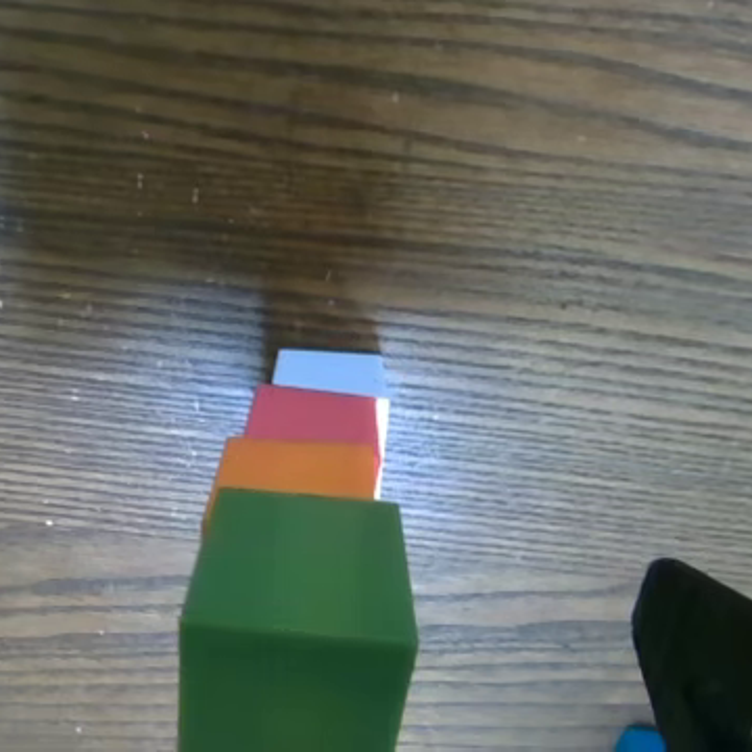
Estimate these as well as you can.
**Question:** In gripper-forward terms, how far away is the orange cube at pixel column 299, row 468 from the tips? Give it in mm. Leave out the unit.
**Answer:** 22

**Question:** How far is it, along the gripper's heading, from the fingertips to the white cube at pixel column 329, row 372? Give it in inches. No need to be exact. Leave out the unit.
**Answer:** 3

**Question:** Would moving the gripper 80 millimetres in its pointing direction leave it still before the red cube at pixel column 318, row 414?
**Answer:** nope

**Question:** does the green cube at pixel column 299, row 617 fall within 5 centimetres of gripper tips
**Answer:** yep

